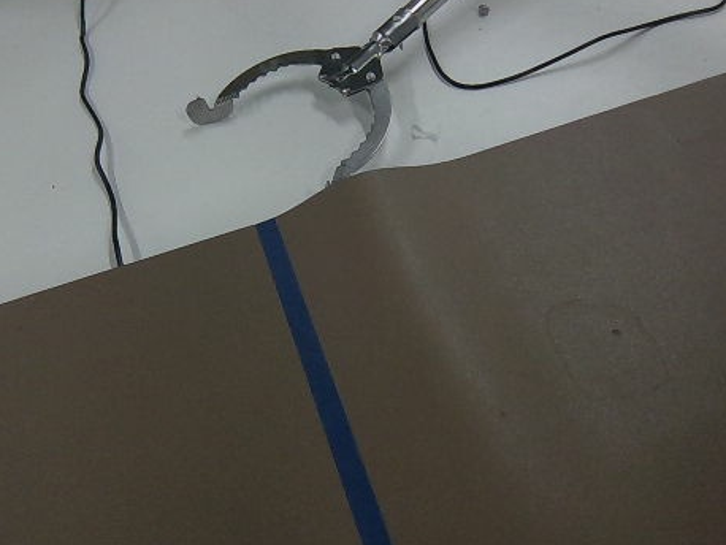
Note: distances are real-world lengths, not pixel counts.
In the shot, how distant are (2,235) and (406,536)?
1.248ft

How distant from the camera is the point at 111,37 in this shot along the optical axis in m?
0.63

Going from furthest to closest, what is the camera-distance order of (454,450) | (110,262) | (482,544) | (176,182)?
1. (176,182)
2. (110,262)
3. (454,450)
4. (482,544)

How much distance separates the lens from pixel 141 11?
25.57 inches

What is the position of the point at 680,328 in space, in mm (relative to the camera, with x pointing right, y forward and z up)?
(129, 302, -23)

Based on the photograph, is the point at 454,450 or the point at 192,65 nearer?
the point at 454,450

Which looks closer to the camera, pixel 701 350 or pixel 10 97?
pixel 701 350

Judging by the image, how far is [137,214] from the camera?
0.51 m

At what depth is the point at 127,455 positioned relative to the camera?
292 mm

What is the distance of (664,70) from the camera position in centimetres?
54.7

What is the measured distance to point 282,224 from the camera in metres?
0.35

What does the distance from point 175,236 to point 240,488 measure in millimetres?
251

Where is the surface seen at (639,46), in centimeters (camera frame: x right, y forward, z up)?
(20.9, 56.5, 17.1)

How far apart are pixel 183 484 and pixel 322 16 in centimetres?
45.1

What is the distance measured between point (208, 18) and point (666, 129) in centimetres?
41.6

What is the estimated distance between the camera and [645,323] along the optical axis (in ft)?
1.00

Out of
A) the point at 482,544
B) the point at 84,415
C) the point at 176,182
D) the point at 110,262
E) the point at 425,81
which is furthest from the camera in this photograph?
the point at 425,81

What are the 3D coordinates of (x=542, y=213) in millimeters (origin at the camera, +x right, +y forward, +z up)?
(83, 344, 28)

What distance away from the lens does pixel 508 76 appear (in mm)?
558

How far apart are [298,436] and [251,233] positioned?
0.354 feet

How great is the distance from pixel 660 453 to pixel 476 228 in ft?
0.41

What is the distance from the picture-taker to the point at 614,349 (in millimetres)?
299

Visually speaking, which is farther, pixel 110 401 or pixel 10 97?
pixel 10 97
